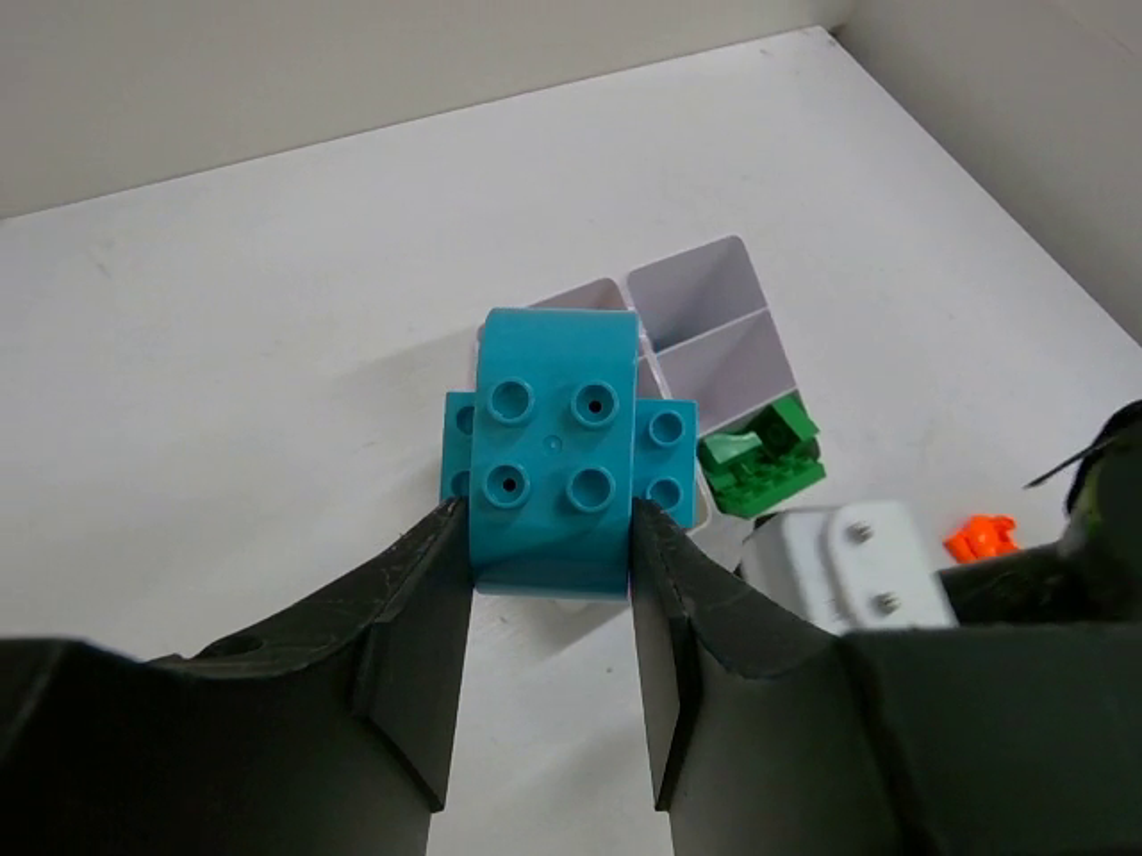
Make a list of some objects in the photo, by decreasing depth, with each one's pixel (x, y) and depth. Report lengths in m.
1. green toy block: [784, 427]; 0.442 m
2. green toy block: [718, 452]; 0.422 m

